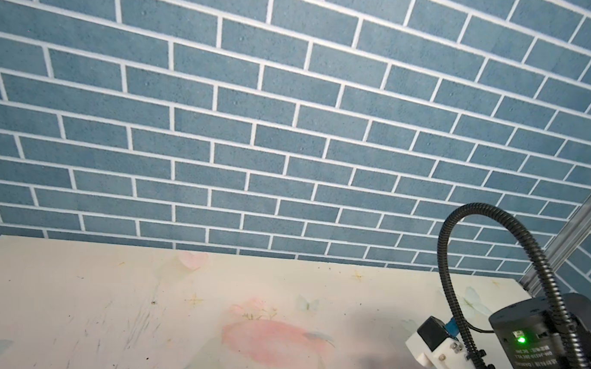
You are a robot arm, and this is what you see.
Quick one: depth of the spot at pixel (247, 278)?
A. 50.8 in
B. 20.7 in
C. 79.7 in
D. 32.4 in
B. 20.7 in
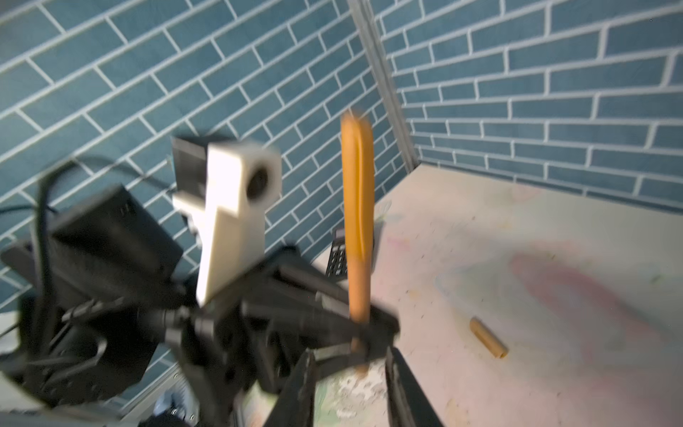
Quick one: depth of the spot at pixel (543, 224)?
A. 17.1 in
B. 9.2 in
A. 17.1 in
